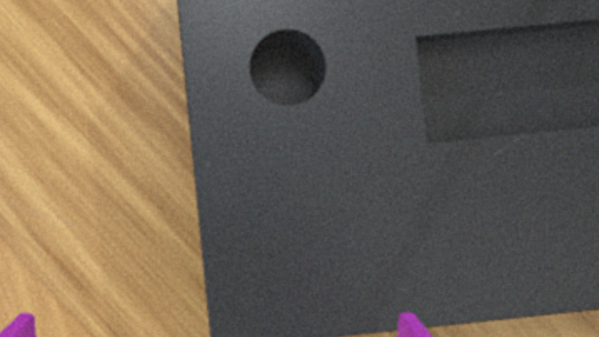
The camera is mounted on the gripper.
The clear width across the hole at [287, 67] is 0.8 in.
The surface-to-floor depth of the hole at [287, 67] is 0.9 in.
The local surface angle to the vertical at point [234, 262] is 90°.
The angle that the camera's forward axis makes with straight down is 6°.
